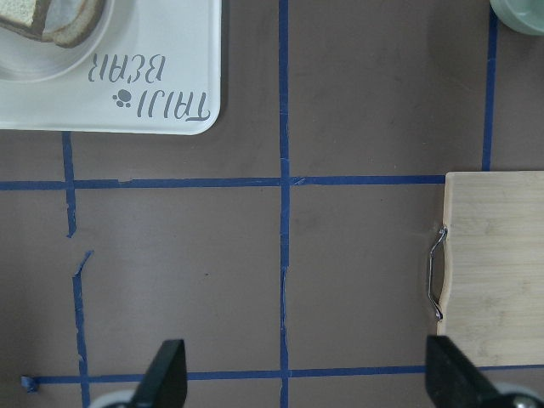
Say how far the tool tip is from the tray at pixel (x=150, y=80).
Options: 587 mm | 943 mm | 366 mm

366 mm

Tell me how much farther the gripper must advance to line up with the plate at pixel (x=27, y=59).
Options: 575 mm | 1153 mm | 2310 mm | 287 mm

287 mm

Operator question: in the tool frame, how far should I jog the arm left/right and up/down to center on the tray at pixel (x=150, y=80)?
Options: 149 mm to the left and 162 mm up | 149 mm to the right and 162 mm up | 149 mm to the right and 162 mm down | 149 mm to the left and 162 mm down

149 mm to the left and 162 mm up

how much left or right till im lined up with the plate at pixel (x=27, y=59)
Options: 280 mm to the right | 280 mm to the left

280 mm to the left

